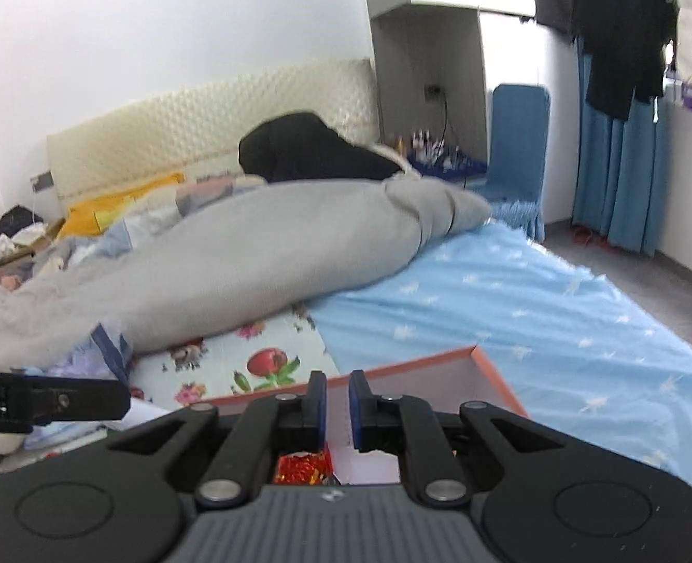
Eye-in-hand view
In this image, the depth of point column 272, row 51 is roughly 1.74 meters.
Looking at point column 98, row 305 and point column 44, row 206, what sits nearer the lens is point column 98, row 305.
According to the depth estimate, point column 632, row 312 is 0.59 meters from the camera.
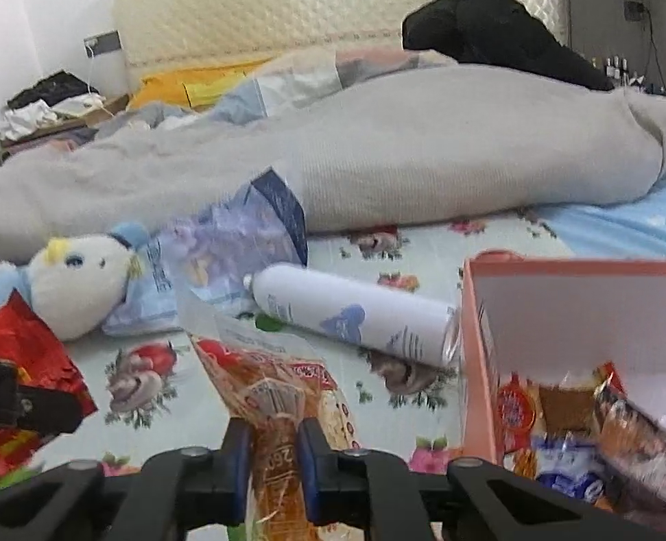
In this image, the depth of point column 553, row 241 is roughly 0.62 meters.
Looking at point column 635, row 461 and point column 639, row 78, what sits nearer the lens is point column 635, row 461.
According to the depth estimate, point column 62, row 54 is 1.93 meters from the camera.
